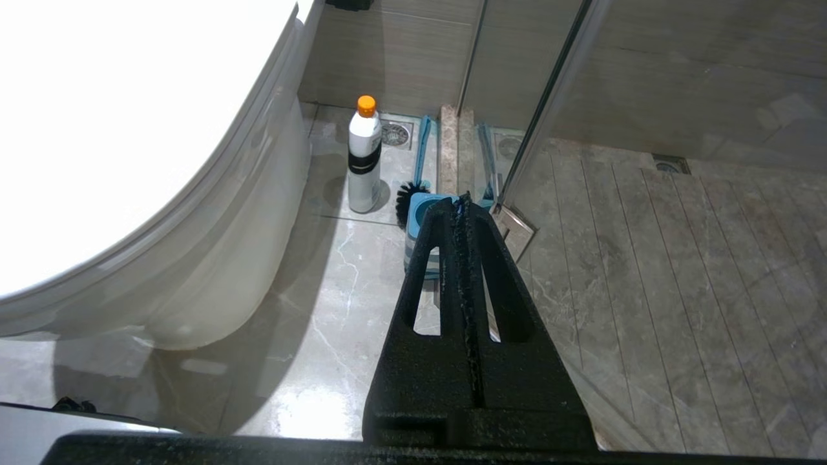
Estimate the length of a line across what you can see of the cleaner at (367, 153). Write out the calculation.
Actual size ≈ 6.3 cm
Endpoints: (348, 153), (381, 154)
Size in the image = √((381 - 348)² + (154 - 153)²) = 33 px
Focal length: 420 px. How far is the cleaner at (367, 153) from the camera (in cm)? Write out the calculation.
Distance from the camera = focal length × actual size / size in the image = 420 × 6.3 / 33 = 80.2 cm
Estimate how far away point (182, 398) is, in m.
0.667
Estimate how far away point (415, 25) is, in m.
0.902
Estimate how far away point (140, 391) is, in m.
0.667
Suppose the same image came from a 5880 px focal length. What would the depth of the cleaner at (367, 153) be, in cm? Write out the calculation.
Distance from the camera = focal length × actual size / size in the image = 5880 × 6.3 / 33 = 1122.5 cm
